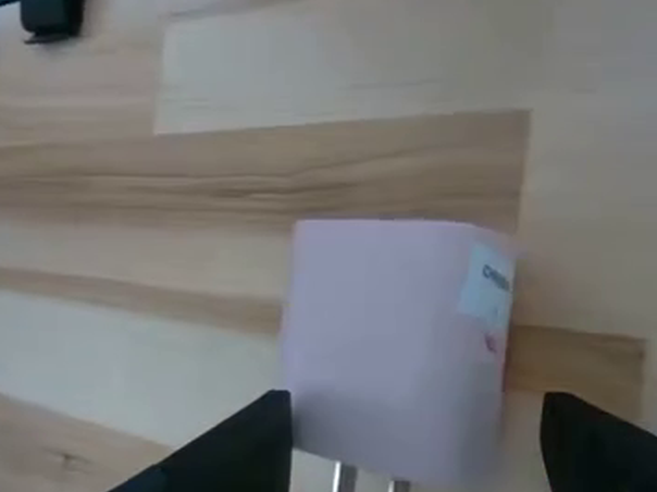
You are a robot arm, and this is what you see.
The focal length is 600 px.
[INFO] Tool tip up/down in camera frame to the pale pink charger cube: Up.
